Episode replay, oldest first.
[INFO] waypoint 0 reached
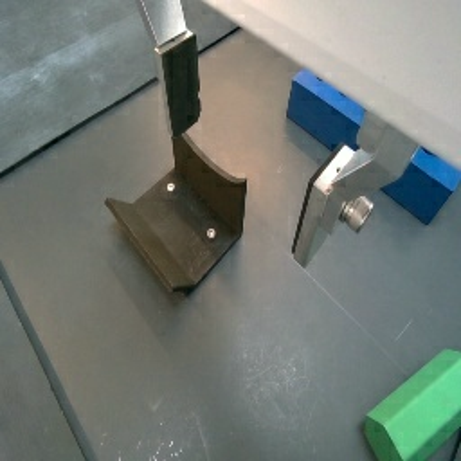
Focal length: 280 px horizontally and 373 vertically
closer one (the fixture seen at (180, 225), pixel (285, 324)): pixel (285, 324)
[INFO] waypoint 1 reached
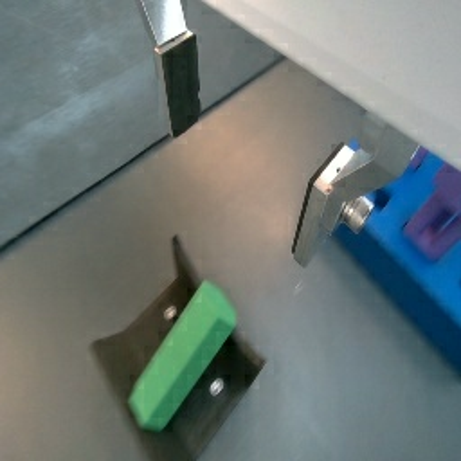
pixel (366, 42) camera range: 7 centimetres
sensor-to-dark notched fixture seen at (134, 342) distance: 29 centimetres
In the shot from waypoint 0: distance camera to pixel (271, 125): 44 centimetres
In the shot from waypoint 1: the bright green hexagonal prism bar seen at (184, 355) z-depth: 23 centimetres
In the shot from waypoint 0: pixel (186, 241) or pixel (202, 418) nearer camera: pixel (202, 418)
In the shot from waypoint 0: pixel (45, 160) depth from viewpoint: 39 centimetres
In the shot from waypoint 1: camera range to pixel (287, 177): 41 centimetres
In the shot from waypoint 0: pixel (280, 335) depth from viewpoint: 29 centimetres
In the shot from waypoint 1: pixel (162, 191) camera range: 38 centimetres
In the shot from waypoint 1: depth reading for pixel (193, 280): 27 centimetres
